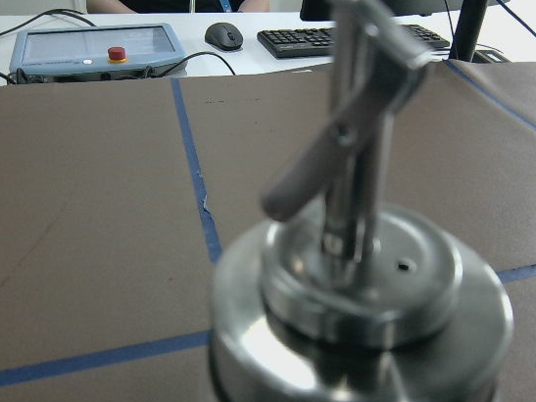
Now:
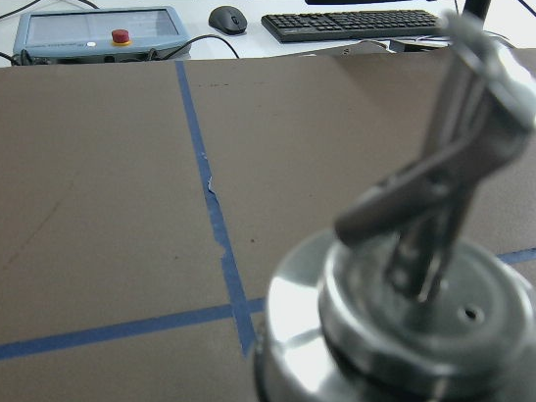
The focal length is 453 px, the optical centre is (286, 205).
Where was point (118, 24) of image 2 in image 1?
[114, 41]
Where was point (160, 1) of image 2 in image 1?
[156, 18]
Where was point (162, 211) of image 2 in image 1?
[156, 231]
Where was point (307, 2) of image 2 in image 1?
[302, 18]
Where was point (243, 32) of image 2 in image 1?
[239, 48]
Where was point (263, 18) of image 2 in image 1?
[259, 34]
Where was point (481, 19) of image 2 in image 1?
[475, 34]
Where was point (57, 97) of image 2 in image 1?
[52, 116]
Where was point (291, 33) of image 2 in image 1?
[287, 49]
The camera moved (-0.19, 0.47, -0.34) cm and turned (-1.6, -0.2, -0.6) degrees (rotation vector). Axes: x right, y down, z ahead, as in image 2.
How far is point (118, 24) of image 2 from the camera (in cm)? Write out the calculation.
Match in image 1: (114, 41)
Lens distortion: small
With the camera's turn undone = (114, 41) rotated by (1.6, 0.2, 0.6) degrees = (116, 25)
Disparity in x = 116 - 118 = -2 px, too small to triangulate
Depth ≈ 88.9 cm
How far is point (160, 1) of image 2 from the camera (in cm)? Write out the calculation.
Match in image 1: (156, 18)
Lens distortion: small
With the camera's turn undone = (156, 18) rotated by (1.6, 0.2, 0.6) degrees = (158, 2)
Disparity in x = 158 - 160 = -2 px, too small to triangulate
Depth ≈ 111.5 cm
